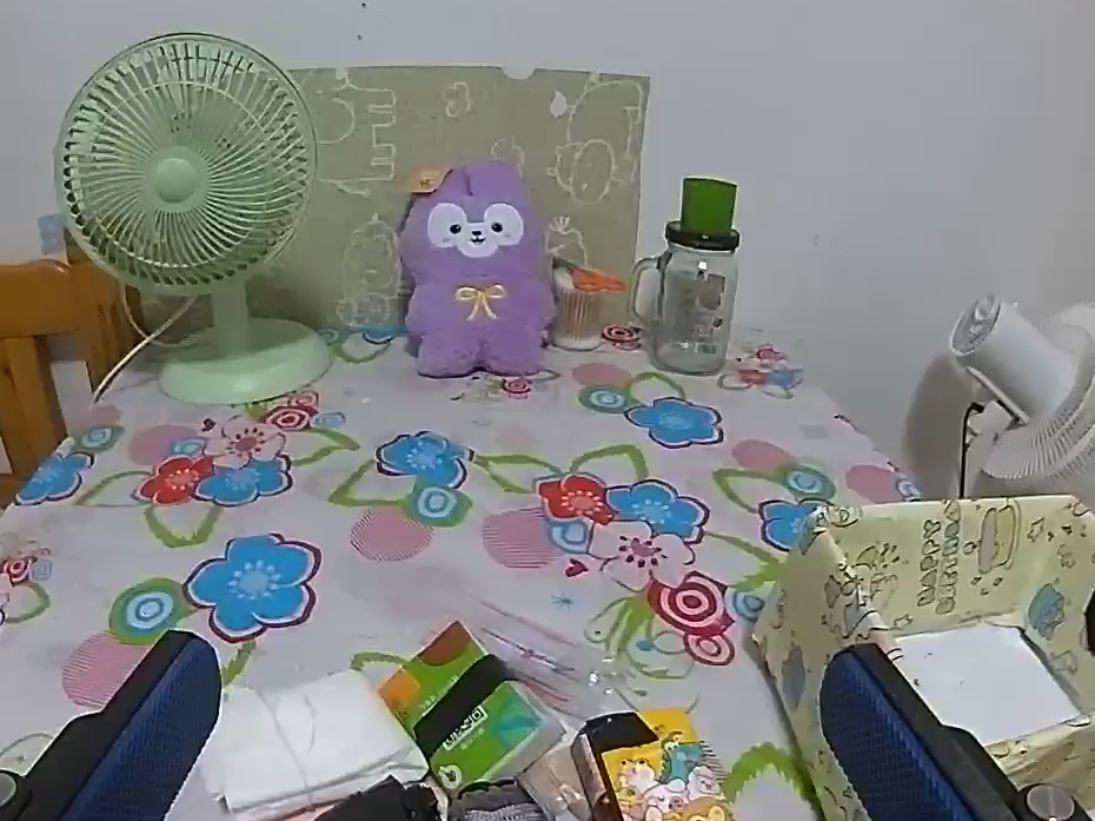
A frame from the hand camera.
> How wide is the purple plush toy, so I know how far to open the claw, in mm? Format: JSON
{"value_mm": 130}
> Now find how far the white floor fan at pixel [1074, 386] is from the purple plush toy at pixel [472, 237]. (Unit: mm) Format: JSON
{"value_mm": 723}
